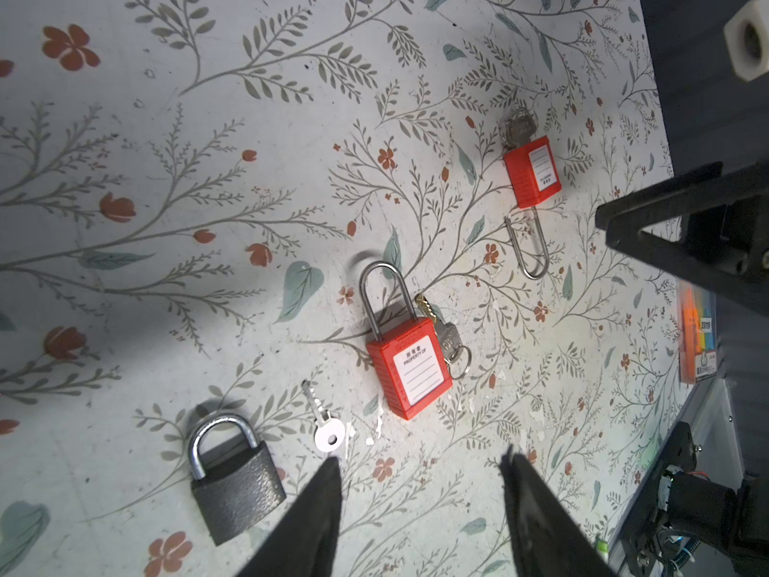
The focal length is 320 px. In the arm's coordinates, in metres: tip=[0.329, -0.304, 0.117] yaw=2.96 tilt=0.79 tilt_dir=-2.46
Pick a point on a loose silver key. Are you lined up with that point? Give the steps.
Loose silver key: at (323, 422)
Where the gripper would land if it went straight down: (316, 405)
Error right in the picture ≈ 0.004 m
Error up in the picture ≈ -0.009 m
Picture right, in the arm's axes = (cos(yaw), sin(yaw)) = (cos(2.96), sin(2.96)) = (-0.984, 0.181)
Picture up, in the arm's axes = (-sin(yaw), cos(yaw)) = (-0.181, -0.984)
Move = error right × picture right + error up × picture up = 0.004 × (-0.984, 0.181) + (-0.009) × (-0.181, -0.984) = (-0.002, 0.010) m
New position = tip + move = (0.329, -0.304) + (-0.002, 0.010) = (0.327, -0.294) m
Distance to move = √((-0.002)² + 0.010²) = 0.010 m
Lined up (within 0.02 m)? 0.010 < 0.02, so yes
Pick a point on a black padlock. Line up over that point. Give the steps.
Black padlock: at (233, 475)
Where the gripper would land if it went straight down: (316, 405)
Error right in the picture ≈ -0.040 m
Error up in the picture ≈ -0.022 m
Picture right, in the arm's axes = (cos(yaw), sin(yaw)) = (cos(2.96), sin(2.96)) = (-0.984, 0.181)
Picture up, in the arm's axes = (-sin(yaw), cos(yaw)) = (-0.181, -0.984)
Move = error right × picture right + error up × picture up = -0.040 × (-0.984, 0.181) + (-0.022) × (-0.181, -0.984) = (0.043, 0.014) m
New position = tip + move = (0.329, -0.304) + (0.043, 0.014) = (0.372, -0.290) m
Distance to move = √(0.043² + 0.014²) = 0.045 m
Lined up before the move (within 0.02 m)? 0.045 ≥ 0.02, so no
